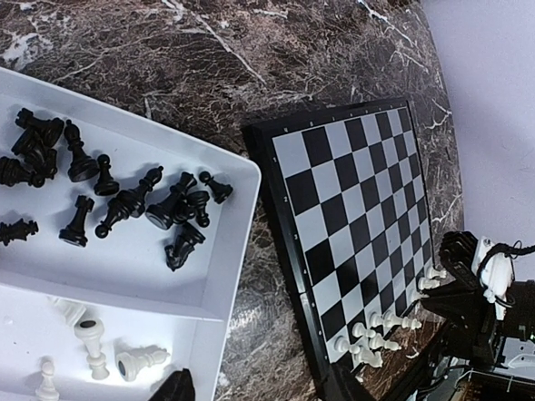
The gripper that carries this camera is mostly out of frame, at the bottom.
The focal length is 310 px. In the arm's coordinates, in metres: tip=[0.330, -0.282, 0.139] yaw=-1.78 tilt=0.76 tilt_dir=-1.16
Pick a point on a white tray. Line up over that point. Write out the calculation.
White tray: at (150, 308)
Where the gripper would land: (158, 314)
Gap right in the image ≈ -0.003 m
Gap up in the image ≈ 0.003 m
Image right, in the arm's axes = (cos(yaw), sin(yaw)) = (cos(-1.78), sin(-1.78)) = (-0.208, -0.978)
Image up, in the arm's axes = (-sin(yaw), cos(yaw)) = (0.978, -0.208)
Move = gap right × image right + gap up × image up = -0.003 × (-0.208, -0.978) + 0.003 × (0.978, -0.208) = (0.004, 0.002) m
Goal = tip + move = (0.330, -0.282) + (0.004, 0.002) = (0.334, -0.280) m
Length of the move = √(0.004² + 0.002²) = 0.004 m
Lined up before the move (within 0.02 m)? 0.004 < 0.02, so yes
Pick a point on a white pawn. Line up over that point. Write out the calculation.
White pawn: at (90, 330)
Where the gripper would land: (158, 314)
Gap right in the image ≈ -0.040 m
Gap up in the image ≈ -0.008 m
Image right, in the arm's axes = (cos(yaw), sin(yaw)) = (cos(-1.78), sin(-1.78)) = (-0.208, -0.978)
Image up, in the arm's axes = (-sin(yaw), cos(yaw)) = (0.978, -0.208)
Move = gap right × image right + gap up × image up = -0.040 × (-0.208, -0.978) + (-0.008) × (0.978, -0.208) = (0.000, 0.041) m
Goal = tip + move = (0.330, -0.282) + (0.000, 0.041) = (0.330, -0.241) m
Length of the move = √(0.000² + 0.041²) = 0.041 m
Lined up before the move (within 0.02 m)? 0.041 ≥ 0.02, so no
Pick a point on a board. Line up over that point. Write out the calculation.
Board: at (344, 190)
Where the gripper would land: (158, 314)
Gap right in the image ≈ 0.183 m
Gap up in the image ≈ 0.079 m
Image right, in the arm's axes = (cos(yaw), sin(yaw)) = (cos(-1.78), sin(-1.78)) = (-0.208, -0.978)
Image up, in the arm's axes = (-sin(yaw), cos(yaw)) = (0.978, -0.208)
Move = gap right × image right + gap up × image up = 0.183 × (-0.208, -0.978) + 0.079 × (0.978, -0.208) = (0.039, -0.195) m
Goal = tip + move = (0.330, -0.282) + (0.039, -0.195) = (0.369, -0.477) m
Length of the move = √(0.039² + (-0.195)²) = 0.199 m
Lined up before the move (within 0.02 m)? 0.199 ≥ 0.02, so no
